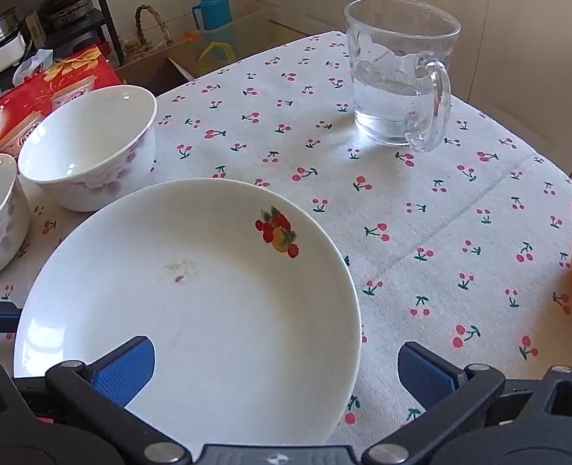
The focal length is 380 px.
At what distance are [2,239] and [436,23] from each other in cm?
34.0

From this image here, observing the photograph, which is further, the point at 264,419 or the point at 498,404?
the point at 264,419

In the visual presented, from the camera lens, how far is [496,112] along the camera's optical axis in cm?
91.8

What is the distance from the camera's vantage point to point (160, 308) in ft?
0.678

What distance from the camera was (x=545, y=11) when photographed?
61.5 centimetres

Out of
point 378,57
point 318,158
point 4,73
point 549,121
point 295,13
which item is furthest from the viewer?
point 295,13

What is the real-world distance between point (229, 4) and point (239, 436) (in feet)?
5.864

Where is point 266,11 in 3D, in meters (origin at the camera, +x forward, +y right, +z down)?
(1.479, -0.082, -0.976)

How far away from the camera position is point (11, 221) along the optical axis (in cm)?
21.6

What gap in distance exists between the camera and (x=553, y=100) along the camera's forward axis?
0.736 metres

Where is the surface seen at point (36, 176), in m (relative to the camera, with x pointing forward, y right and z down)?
(0.223, -0.174, -0.042)

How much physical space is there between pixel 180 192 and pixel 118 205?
39 millimetres

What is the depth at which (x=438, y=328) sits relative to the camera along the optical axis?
0.619ft

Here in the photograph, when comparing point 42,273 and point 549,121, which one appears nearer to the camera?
point 42,273

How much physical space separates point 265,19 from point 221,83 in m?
1.387

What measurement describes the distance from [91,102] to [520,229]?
13.14 inches

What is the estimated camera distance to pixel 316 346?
17.3cm

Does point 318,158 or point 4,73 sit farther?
point 4,73

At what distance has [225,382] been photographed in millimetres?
178

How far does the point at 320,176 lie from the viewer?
0.863ft

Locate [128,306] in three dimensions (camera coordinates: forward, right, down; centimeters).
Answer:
(20.9, -9.3, 4.3)

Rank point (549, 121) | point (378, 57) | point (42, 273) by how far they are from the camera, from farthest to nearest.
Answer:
point (549, 121) → point (378, 57) → point (42, 273)

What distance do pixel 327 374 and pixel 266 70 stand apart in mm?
307
